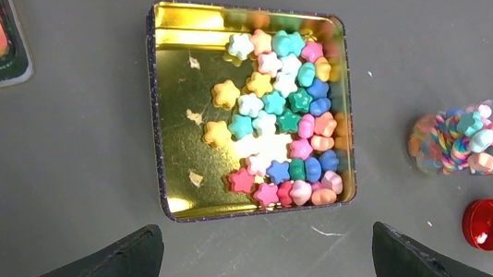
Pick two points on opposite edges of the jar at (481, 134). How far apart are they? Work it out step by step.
Real size ≈ 6.5 cm
Edge pixels: (478, 103), (486, 173)
Size in pixels = √((486 − 478)² + (173 − 103)²) = 70 px
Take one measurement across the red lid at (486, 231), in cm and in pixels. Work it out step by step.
Real size ≈ 6.2 cm
Edge pixels: (486, 199), (486, 250)
Size in pixels = 250 − 199 = 51 px
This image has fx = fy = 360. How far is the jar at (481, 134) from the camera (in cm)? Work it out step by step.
Distance from the camera = focal length × real size ÷ size in pixels = 360 × 6.5 ÷ 70 = 33.4 cm
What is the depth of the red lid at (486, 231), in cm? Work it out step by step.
Distance from the camera = focal length × real size ÷ size in pixels = 360 × 6.2 ÷ 51 = 43.8 cm
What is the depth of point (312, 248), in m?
0.371
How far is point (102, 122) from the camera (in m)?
0.307
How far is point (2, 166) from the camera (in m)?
0.282
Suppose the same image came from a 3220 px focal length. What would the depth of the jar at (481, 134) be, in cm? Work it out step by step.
Distance from the camera = focal length × real size ÷ size in pixels = 3220 × 6.5 ÷ 70 = 299.0 cm
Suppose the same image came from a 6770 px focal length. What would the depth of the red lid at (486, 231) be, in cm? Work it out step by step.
Distance from the camera = focal length × real size ÷ size in pixels = 6770 × 6.2 ÷ 51 = 823.0 cm
